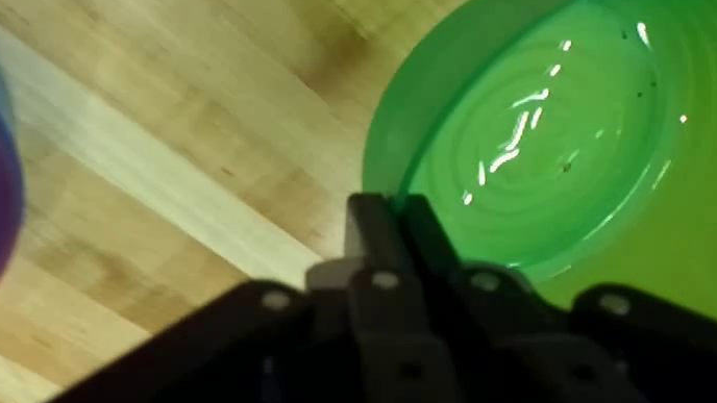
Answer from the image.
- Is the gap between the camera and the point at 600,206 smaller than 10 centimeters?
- no
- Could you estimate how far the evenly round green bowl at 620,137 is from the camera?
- about 22.5 centimeters
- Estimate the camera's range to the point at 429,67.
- about 17.4 centimeters
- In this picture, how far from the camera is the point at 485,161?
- about 21.8 centimeters
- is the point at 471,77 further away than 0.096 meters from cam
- yes
